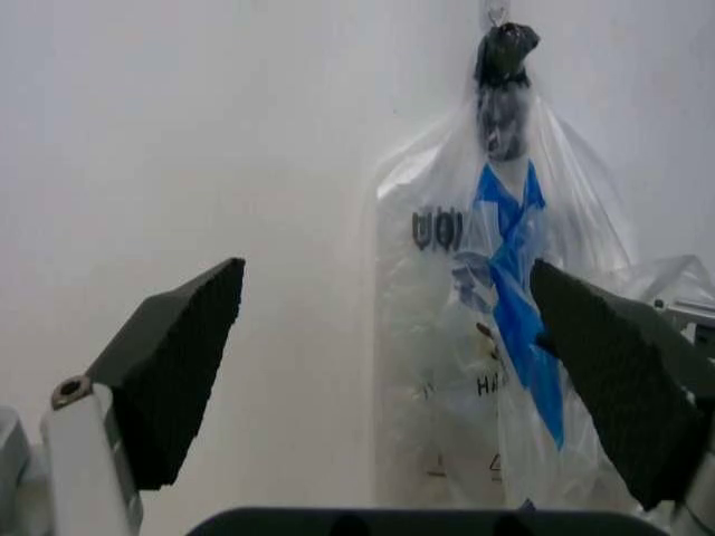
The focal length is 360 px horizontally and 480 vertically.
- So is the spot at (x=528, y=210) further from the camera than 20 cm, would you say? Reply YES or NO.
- YES
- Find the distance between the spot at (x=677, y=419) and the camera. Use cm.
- 7.1 cm
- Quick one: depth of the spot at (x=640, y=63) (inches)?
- 19.5 in
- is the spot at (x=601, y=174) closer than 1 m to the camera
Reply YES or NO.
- YES
